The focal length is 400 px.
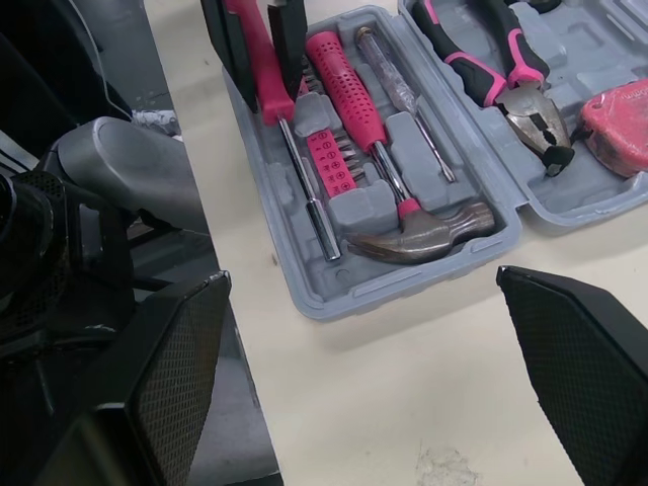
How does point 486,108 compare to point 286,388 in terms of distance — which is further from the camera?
point 486,108

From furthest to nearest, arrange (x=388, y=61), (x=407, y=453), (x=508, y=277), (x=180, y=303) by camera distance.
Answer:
1. (x=388, y=61)
2. (x=407, y=453)
3. (x=508, y=277)
4. (x=180, y=303)

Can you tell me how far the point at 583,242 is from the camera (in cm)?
20.8

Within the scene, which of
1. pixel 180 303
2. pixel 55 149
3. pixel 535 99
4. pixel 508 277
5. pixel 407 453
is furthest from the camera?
pixel 55 149

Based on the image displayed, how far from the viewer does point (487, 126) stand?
8.77 inches

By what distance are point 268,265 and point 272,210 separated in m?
0.033

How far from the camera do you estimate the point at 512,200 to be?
0.659ft

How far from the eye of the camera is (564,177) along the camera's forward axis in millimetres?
218

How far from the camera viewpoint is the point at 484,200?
0.684ft

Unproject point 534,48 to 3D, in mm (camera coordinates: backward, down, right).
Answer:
(-243, -120, 127)

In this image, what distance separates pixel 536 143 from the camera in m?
0.216

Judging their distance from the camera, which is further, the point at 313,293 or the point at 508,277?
the point at 313,293

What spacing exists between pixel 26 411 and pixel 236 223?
17.4 centimetres

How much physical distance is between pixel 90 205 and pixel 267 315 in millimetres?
185

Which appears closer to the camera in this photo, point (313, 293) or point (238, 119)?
point (313, 293)

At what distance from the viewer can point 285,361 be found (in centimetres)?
20.6

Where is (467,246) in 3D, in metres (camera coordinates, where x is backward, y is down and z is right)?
(-0.196, 0.001, 0.069)

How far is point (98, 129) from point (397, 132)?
284mm

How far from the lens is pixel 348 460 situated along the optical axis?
0.184 meters

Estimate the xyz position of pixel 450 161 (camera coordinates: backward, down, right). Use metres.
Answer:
(-0.222, -0.046, 0.069)

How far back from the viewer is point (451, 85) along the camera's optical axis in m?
0.239

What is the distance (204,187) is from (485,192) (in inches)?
6.82
